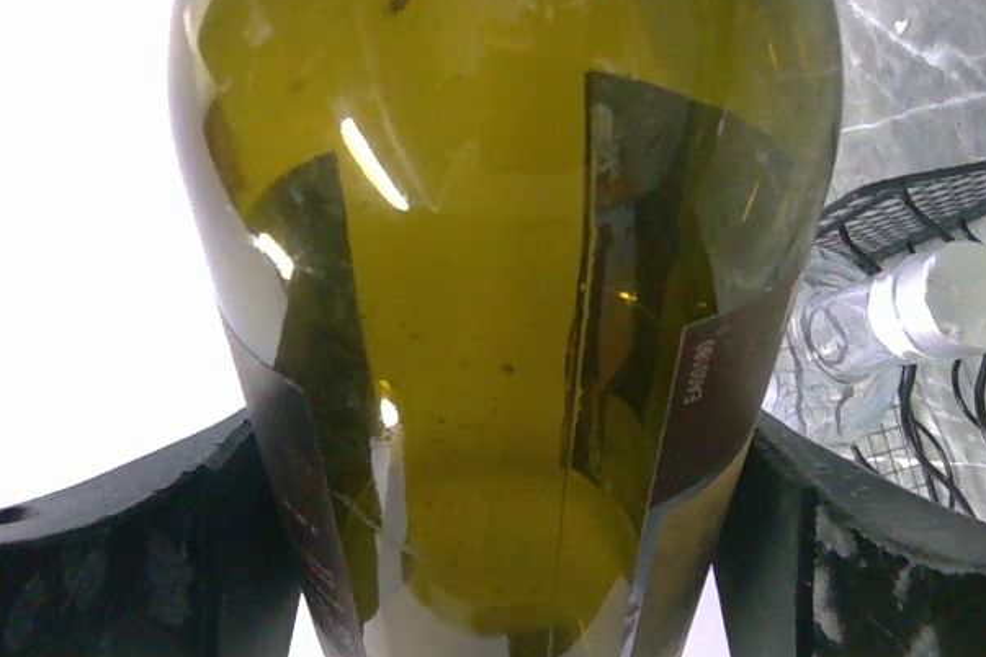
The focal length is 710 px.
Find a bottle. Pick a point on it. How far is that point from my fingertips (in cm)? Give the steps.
Where the fingertips would meet: at (518, 393), depth ≈ 14.9 cm
Bottle: at (504, 105), depth ≈ 5.8 cm
Forward = object depth - fingertip depth = 5.8 - 14.9 = -9.1 cm
Right of the fingertips ≈ 0.3 cm
Down from the fingertips ≈ -3.4 cm
Distance = √(forward² + right² + down²) = √((-9.1)² + 0.3² + (-3.4)²) = 9.7 cm
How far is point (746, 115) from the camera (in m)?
0.07
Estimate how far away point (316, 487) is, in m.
0.08
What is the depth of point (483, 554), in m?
0.08
